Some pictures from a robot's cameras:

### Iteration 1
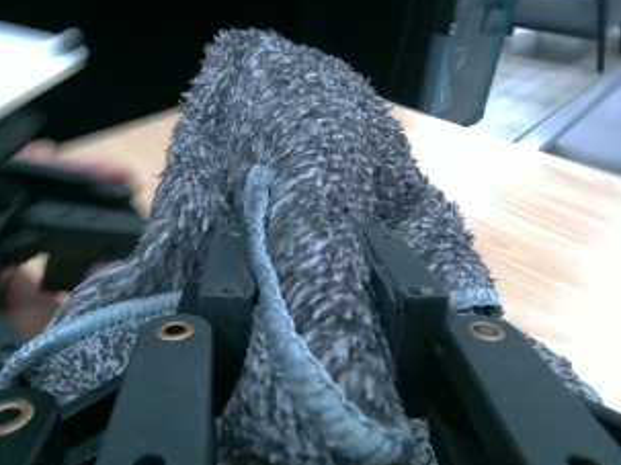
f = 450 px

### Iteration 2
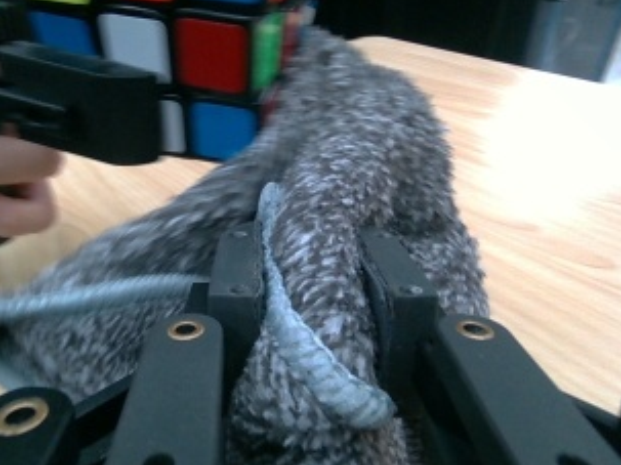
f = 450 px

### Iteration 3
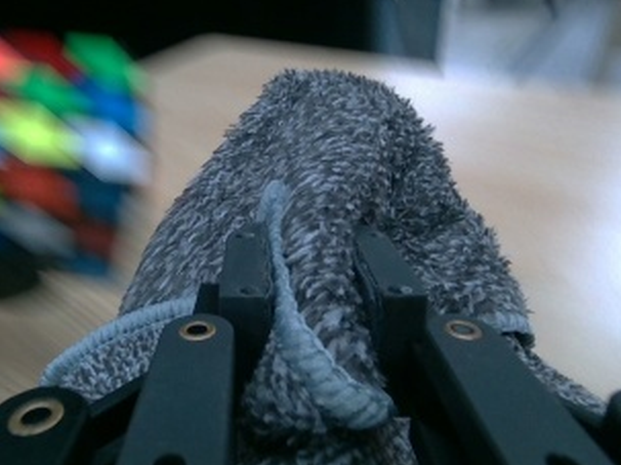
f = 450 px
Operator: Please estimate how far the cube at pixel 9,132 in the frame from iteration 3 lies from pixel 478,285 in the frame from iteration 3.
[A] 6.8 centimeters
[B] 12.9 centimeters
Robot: [B] 12.9 centimeters
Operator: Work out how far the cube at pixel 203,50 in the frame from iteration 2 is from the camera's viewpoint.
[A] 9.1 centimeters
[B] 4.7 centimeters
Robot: [A] 9.1 centimeters
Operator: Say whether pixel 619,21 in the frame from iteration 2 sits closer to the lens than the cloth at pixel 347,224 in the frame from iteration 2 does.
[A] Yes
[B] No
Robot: [B] No
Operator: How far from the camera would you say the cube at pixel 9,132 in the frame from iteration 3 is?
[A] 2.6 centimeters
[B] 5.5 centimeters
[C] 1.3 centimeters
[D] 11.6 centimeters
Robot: [D] 11.6 centimeters
